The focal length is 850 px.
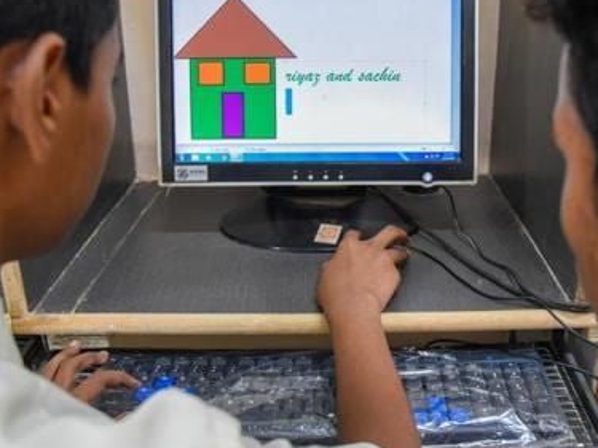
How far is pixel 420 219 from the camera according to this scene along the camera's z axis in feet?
4.19

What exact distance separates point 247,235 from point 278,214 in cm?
8

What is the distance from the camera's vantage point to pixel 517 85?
129 centimetres

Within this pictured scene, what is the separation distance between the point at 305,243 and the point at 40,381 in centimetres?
60

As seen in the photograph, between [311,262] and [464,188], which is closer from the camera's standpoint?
[311,262]

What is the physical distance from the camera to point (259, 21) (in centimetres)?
119

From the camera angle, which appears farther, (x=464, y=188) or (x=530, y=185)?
(x=464, y=188)

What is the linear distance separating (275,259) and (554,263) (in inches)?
14.5

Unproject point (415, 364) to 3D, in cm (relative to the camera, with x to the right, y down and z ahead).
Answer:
(16, 19, 113)

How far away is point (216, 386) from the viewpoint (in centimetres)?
109

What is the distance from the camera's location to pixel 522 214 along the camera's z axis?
126cm

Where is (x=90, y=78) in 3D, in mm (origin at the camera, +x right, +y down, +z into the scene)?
(-163, -114, 679)

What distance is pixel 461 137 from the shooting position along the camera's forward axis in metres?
1.18

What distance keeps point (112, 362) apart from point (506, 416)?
1.70ft

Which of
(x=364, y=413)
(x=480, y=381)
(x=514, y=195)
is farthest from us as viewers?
(x=514, y=195)

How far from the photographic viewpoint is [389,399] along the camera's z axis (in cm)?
88

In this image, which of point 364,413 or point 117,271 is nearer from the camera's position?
point 364,413

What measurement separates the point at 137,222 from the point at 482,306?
0.57 meters

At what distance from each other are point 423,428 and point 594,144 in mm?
536

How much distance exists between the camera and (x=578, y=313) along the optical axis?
976mm

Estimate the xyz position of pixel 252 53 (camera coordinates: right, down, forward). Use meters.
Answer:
(-0.06, -0.24, 1.19)

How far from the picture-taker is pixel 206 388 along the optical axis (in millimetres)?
1092

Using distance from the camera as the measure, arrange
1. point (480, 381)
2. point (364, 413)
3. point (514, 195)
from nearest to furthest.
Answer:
point (364, 413)
point (480, 381)
point (514, 195)
